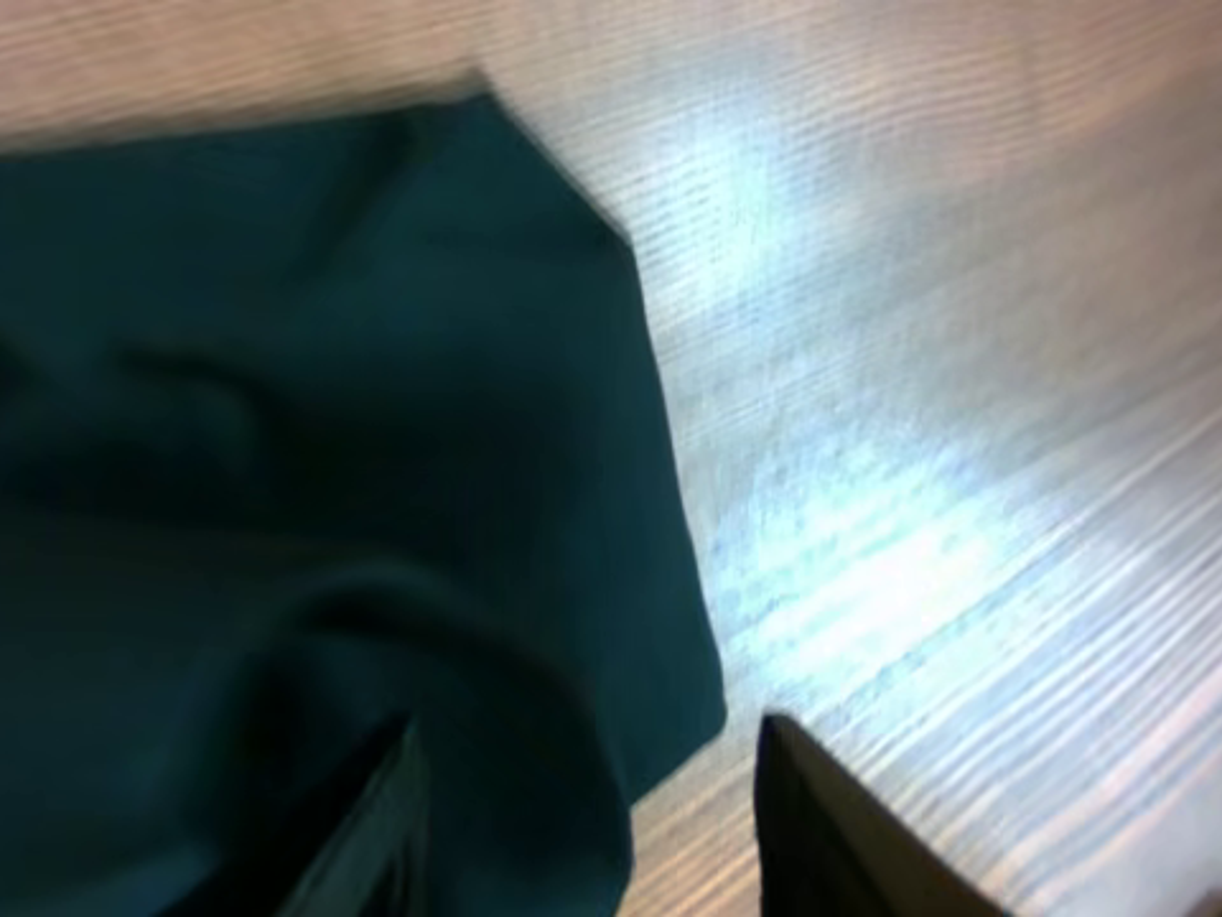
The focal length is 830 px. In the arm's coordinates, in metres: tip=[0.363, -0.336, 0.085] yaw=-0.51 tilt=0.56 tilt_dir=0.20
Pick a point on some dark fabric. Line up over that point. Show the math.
Dark fabric: at (230, 500)
Going straight down, the gripper lands at: (421, 588)
Error right in the image ≈ -0.035 m
Error up in the image ≈ 0.019 m
Image right, in the arm's axes = (cos(yaw), sin(yaw)) = (cos(-0.51), sin(-0.51)) = (0.873, -0.488)
Image up, in the arm's axes = (-sin(yaw), cos(yaw)) = (0.488, 0.873)
Move = error right × image right + error up × image up = -0.035 × (0.873, -0.488) + 0.019 × (0.488, 0.873) = (-0.021, 0.034) m
Target = tip + move = (0.363, -0.336) + (-0.021, 0.034) = (0.342, -0.302) m
Distance to move = √((-0.021)² + 0.034²) = 0.040 m
Already lined up (within 0.02 m)? 0.040 ≥ 0.02, so no
